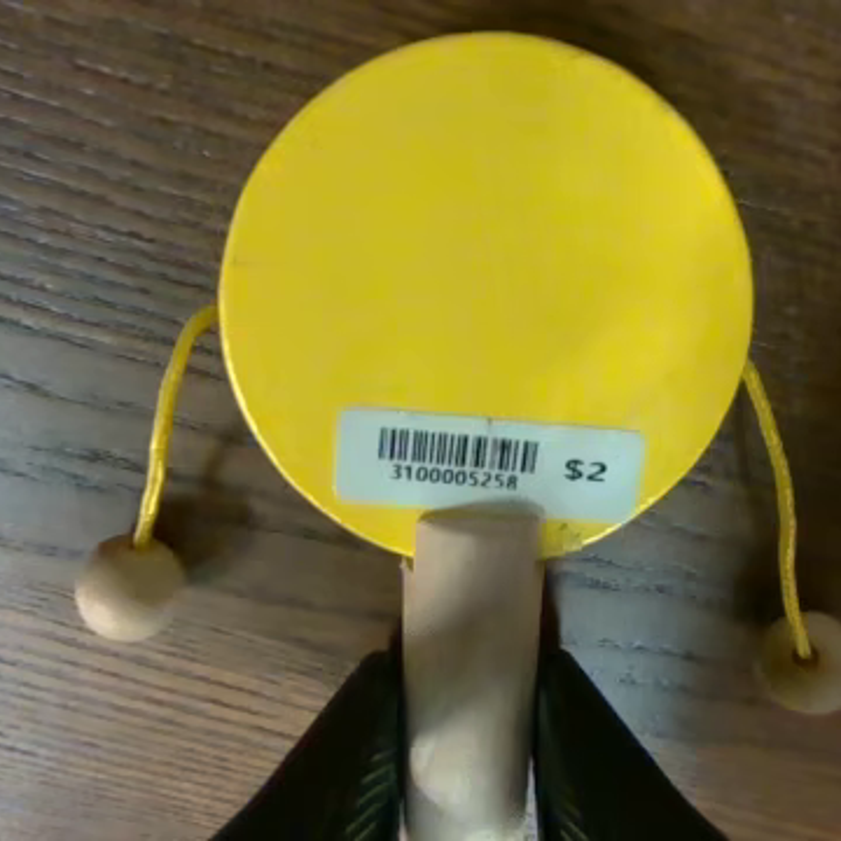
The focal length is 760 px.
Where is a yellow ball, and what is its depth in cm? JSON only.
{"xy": [131, 582], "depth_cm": 8.6}
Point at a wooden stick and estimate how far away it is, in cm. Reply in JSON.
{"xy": [475, 582], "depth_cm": 7.6}
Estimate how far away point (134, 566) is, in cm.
8.7
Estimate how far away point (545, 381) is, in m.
0.071
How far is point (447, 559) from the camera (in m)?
0.075
